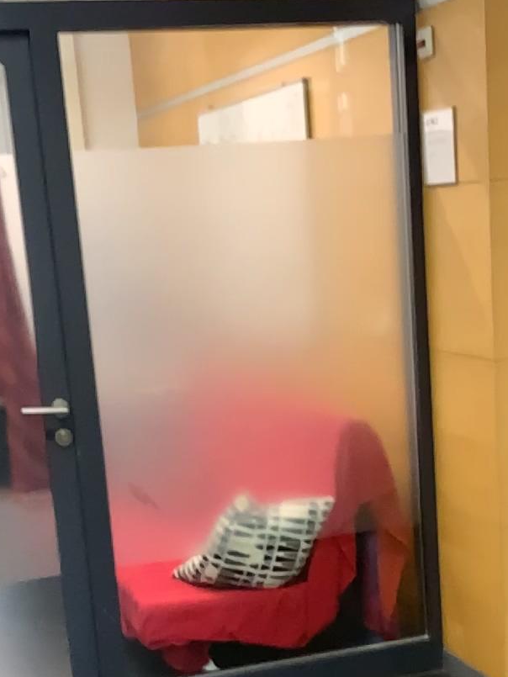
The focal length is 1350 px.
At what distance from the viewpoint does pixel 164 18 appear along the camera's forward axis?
399cm

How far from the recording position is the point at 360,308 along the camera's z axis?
4.28 m

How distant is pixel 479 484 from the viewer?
3930mm

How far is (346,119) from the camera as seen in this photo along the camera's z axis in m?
4.61

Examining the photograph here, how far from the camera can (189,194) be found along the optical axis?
13.5 ft

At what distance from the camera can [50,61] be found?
3947mm

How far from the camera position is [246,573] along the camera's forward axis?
4.23 m

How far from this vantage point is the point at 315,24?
408 centimetres

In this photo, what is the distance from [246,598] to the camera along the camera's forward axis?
4.24 m
